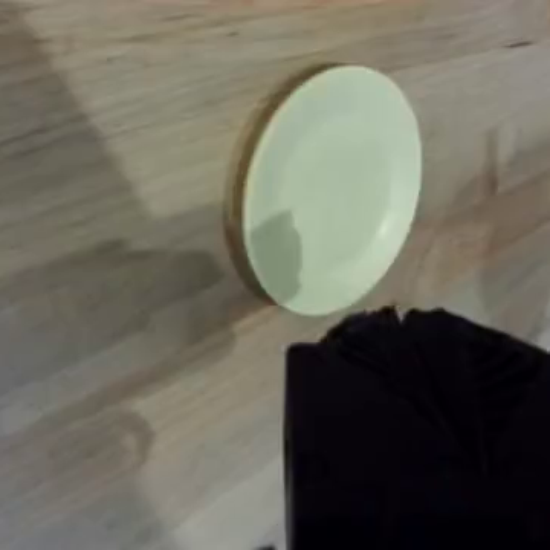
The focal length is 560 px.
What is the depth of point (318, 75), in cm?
22.8
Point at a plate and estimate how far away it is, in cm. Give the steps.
Pixel: (327, 187)
Edge pixels: (284, 308), (364, 67)
Size in pixels = √((364 − 284)² + (308 − 67)²) = 254 px
Real size ≈ 11.2 cm
Distance from the camera = focal length × real size / size in pixels = 560 × 11.2 / 254 = 24.7 cm
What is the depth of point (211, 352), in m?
0.244
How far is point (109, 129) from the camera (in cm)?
18.5
